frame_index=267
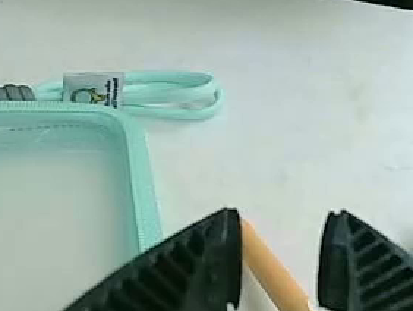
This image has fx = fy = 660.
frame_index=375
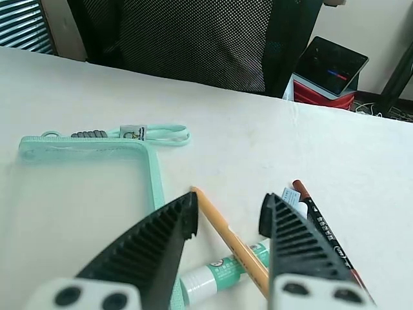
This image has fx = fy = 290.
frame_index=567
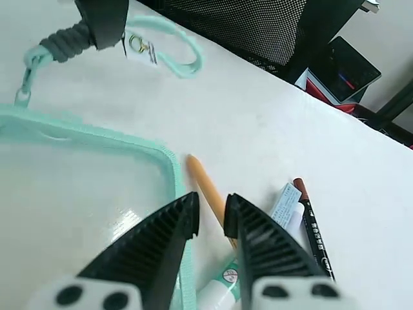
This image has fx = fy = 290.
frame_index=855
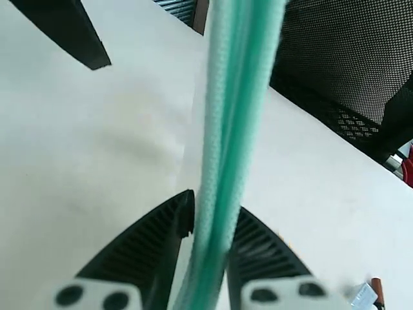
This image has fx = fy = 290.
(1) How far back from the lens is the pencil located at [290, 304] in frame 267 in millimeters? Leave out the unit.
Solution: 232
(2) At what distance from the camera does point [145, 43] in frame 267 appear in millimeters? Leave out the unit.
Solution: 360
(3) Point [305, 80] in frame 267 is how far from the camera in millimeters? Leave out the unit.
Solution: 353
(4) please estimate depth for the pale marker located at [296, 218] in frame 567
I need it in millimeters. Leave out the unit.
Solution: 245
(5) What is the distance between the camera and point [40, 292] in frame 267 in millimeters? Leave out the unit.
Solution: 244
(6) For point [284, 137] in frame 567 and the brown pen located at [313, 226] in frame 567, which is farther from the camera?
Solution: point [284, 137] in frame 567
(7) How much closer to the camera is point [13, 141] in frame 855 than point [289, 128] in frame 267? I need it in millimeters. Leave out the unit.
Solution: 85
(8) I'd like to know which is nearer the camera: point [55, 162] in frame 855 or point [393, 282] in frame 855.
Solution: point [55, 162] in frame 855
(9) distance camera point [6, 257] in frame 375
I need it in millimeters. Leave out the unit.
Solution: 201
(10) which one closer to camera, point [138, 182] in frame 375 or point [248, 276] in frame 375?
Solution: point [248, 276] in frame 375
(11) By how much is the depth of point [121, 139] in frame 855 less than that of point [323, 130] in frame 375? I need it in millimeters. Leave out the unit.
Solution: 115
